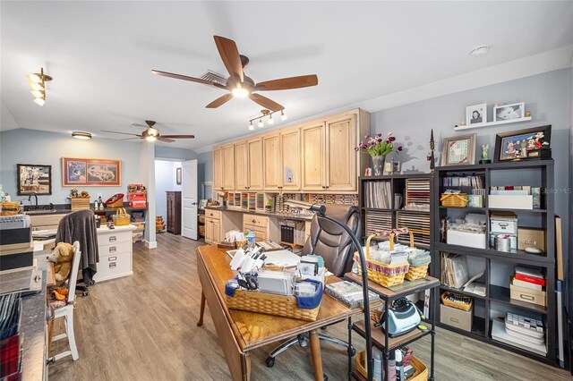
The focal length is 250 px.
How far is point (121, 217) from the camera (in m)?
4.148
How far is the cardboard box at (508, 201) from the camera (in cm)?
215.0
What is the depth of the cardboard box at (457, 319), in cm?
244.3
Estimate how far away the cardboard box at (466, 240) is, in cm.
237.9
